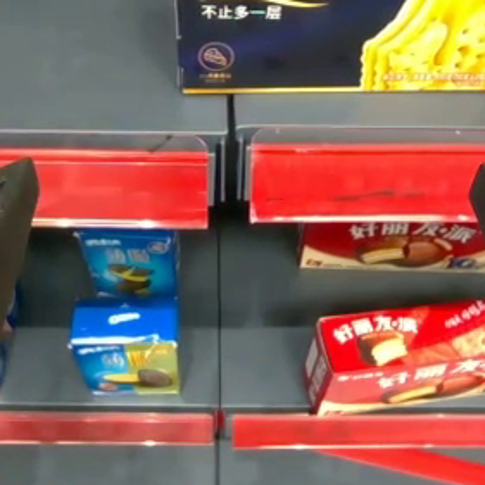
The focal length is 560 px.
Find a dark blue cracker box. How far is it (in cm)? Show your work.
Location: (123, 344)
Edges: (69, 348), (176, 345)
Apparent size = √((176 − 69)² + (348 − 345)²) = 107 px
Actual size ≈ 9.8 cm
Depth = focal length × actual size / apparent size = 560 × 9.8 / 107 = 51.3 cm
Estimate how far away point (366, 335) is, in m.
0.516
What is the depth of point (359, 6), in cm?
24.2
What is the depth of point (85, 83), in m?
0.290
